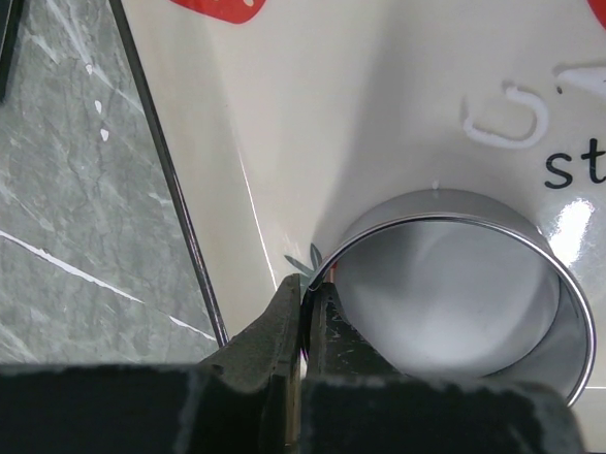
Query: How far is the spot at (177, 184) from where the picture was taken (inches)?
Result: Roughly 6.9 inches.
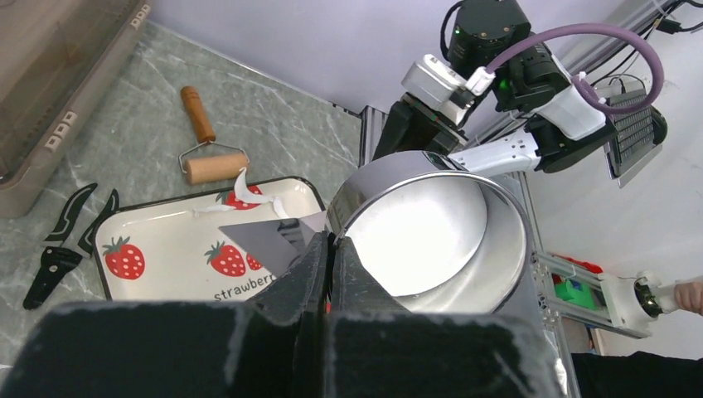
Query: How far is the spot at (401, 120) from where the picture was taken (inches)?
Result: Roughly 14.0 inches.
